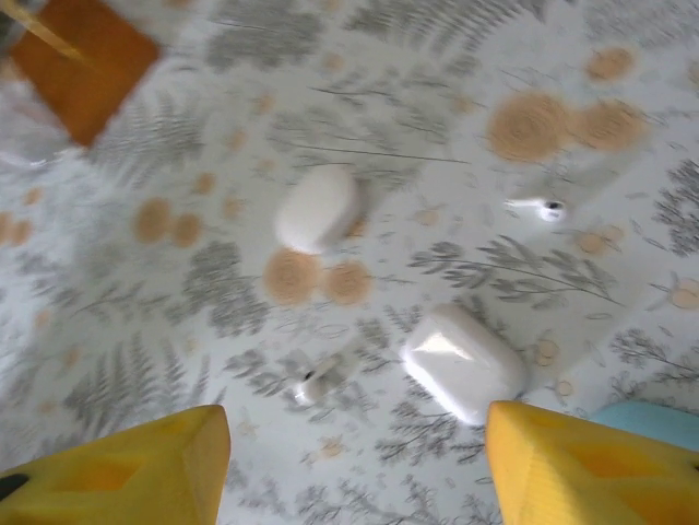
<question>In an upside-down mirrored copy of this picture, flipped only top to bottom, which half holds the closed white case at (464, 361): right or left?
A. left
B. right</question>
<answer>B.</answer>
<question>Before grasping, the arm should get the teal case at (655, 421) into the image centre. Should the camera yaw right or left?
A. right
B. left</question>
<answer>A.</answer>
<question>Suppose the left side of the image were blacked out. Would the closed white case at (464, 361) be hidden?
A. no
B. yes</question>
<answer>A.</answer>
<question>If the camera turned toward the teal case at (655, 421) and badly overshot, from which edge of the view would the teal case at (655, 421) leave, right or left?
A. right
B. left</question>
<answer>B.</answer>
